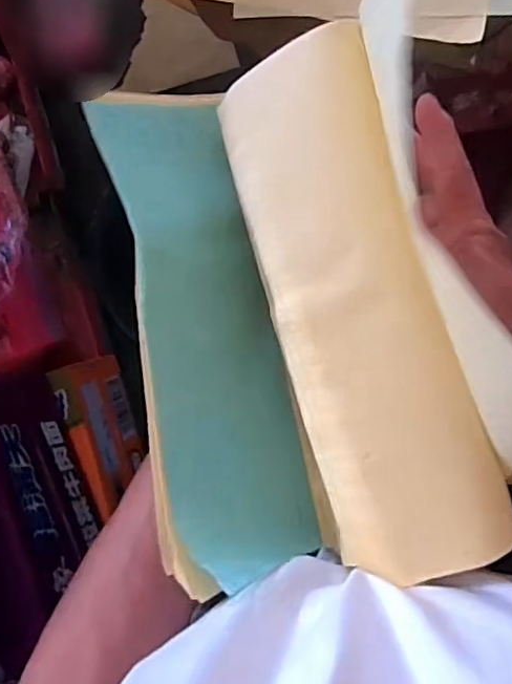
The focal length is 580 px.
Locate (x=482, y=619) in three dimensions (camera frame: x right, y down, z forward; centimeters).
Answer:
(9.6, 11.3, 27.0)

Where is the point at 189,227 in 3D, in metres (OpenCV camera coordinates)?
(-0.040, -0.070, 0.340)

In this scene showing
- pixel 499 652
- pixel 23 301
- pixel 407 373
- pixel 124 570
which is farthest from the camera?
pixel 23 301

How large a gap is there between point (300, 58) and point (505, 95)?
0.56m

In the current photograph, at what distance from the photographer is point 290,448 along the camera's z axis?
14.40 inches

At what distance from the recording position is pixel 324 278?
304mm

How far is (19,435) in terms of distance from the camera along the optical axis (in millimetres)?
592

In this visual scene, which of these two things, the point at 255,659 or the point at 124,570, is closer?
the point at 255,659

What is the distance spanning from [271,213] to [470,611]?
0.687ft

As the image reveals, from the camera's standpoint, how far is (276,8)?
1.687ft

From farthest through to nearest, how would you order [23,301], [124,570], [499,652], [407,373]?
[23,301], [124,570], [407,373], [499,652]

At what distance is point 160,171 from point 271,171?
0.07 metres

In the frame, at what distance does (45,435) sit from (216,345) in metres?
0.36

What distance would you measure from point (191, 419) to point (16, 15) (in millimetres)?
928

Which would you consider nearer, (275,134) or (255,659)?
(255,659)

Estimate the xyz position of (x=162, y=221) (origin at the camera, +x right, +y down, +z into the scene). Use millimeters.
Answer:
(-53, -70, 326)

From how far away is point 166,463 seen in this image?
308 mm

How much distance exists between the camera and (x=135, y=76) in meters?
0.95

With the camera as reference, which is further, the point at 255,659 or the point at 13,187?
the point at 13,187

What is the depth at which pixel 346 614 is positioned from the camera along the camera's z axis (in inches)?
10.89

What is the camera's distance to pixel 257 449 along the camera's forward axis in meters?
0.35

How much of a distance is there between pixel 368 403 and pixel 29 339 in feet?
1.92

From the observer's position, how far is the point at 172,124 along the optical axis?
356 millimetres
